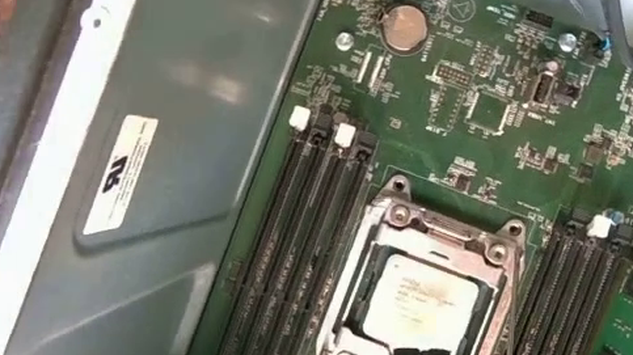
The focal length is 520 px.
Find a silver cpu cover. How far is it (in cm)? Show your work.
Location: (427, 280)
Edge pixels: (341, 274), (501, 333)
Span in pixels = sqrt((501 - 341)**2 + (333 - 274)**2) = 171 px
True span ~ 7.7 cm
Distance = focal length * true span / span in pixels = 520 * 7.7 / 171 = 23.4 cm
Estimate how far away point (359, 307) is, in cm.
23.2
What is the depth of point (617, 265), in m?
0.23
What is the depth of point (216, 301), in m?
0.24
